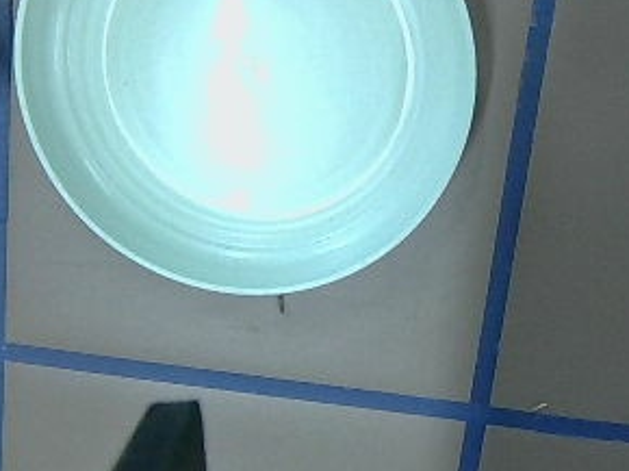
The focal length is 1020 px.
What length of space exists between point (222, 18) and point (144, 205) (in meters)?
0.091

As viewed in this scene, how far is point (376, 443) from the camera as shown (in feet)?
1.666

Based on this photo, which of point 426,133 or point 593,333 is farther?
point 593,333

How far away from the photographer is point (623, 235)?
0.457 meters

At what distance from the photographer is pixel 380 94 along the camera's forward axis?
0.445 metres

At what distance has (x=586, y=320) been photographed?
0.473m

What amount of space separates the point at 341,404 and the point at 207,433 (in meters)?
0.069

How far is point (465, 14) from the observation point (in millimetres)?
411

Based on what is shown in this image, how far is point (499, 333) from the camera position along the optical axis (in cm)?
48.1

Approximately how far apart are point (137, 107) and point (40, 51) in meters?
0.047

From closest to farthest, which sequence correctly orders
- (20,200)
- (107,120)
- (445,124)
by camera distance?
(445,124) < (107,120) < (20,200)

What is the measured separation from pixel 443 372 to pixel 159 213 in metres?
0.153

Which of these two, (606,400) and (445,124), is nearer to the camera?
(445,124)

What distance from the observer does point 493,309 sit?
18.79 inches

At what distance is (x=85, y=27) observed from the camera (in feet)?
1.473

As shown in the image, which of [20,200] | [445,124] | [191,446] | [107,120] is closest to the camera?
[191,446]

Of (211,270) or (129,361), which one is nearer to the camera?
(211,270)

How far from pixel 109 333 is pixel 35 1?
16.3cm

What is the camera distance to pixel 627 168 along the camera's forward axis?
44.7cm

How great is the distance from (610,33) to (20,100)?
25.5cm

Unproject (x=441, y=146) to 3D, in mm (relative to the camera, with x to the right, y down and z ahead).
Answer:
(55, -38, 435)

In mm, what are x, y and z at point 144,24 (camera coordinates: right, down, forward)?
(-74, -92, 450)

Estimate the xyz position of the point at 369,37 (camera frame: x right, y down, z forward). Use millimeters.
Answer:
(24, -86, 439)
